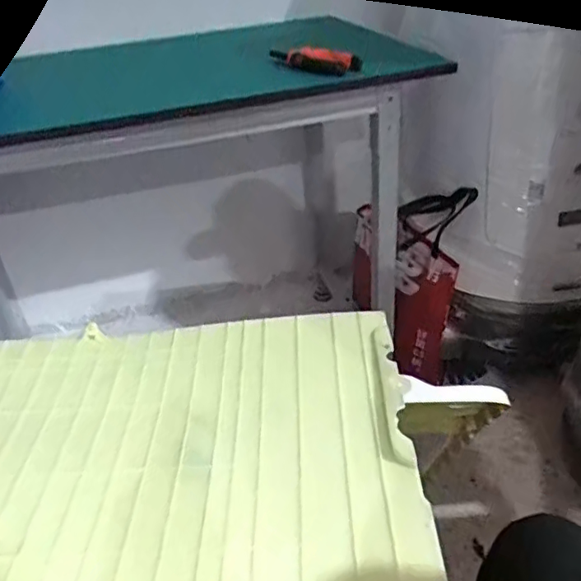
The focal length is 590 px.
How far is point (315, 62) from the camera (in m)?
0.99
